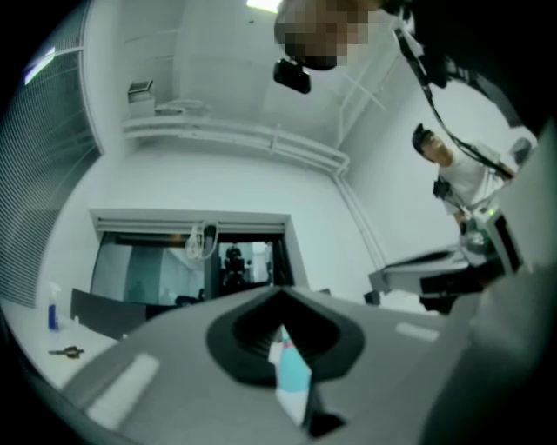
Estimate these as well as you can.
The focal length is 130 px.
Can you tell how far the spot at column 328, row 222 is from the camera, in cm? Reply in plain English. The camera is separated from the spot at column 328, row 222 by 151 centimeters.
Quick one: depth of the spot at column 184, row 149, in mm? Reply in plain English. Measured from the camera, the spot at column 184, row 149 is 1402 millimeters away.
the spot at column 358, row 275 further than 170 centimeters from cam No.
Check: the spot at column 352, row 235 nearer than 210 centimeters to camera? Yes.
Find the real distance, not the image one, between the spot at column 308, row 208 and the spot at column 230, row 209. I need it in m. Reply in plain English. The distance separating the spot at column 308, row 208 and the spot at column 230, row 209 is roughly 0.88 meters.
